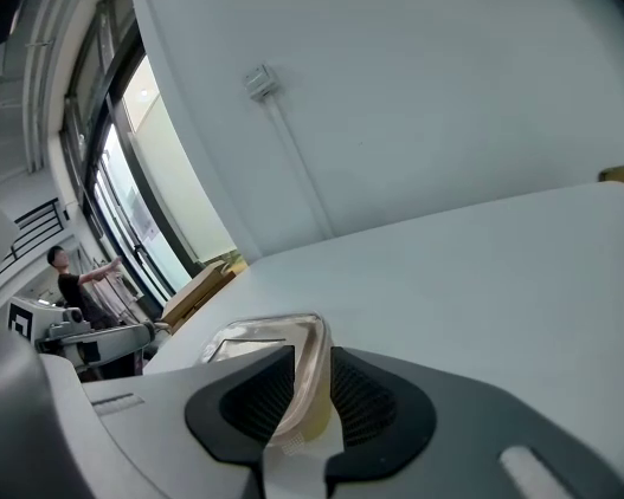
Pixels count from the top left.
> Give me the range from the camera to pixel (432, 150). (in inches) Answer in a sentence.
Pixel (432, 150) appears at a camera distance of 14.7 in.
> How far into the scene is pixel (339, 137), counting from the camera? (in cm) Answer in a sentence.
The distance from the camera to pixel (339, 137) is 42.7 cm.
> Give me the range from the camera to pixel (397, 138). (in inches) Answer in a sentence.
From the lens, pixel (397, 138) is about 15.3 in away.
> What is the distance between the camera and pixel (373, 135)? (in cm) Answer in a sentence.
Measured from the camera, pixel (373, 135) is 40.1 cm away.
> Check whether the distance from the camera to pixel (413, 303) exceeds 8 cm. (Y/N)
Y
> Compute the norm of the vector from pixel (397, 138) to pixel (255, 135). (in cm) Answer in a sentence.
Pixel (255, 135) lies at a distance from pixel (397, 138) of about 39.8 cm.
